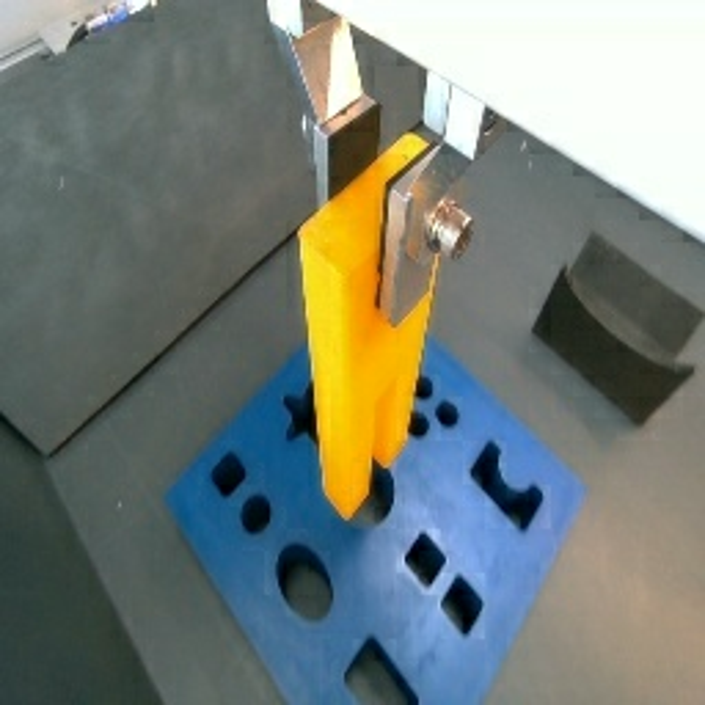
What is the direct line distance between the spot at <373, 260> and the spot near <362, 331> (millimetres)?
Approximately 22 millimeters

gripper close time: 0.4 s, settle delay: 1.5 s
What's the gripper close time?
The gripper close time is 0.4 s.

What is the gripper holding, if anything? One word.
Block

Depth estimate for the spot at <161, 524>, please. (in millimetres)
Approximately 362 millimeters

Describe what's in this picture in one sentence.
A gripper with metal fingers holds a long yellow piece above a blue board with variously shaped holes, with a dark curved block lying on the grey surface to the right.

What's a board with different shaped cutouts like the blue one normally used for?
Matching and inserting shaped pieces

